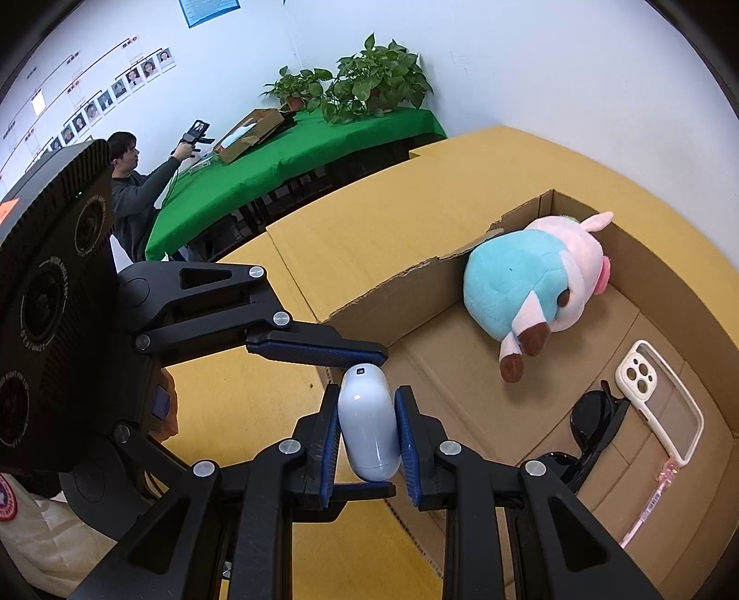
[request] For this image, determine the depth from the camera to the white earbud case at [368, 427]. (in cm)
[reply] 9.1
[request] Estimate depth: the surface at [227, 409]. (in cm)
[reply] 29.7
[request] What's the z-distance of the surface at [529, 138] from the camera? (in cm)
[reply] 58.7
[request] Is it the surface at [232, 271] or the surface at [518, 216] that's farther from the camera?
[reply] surface at [518, 216]
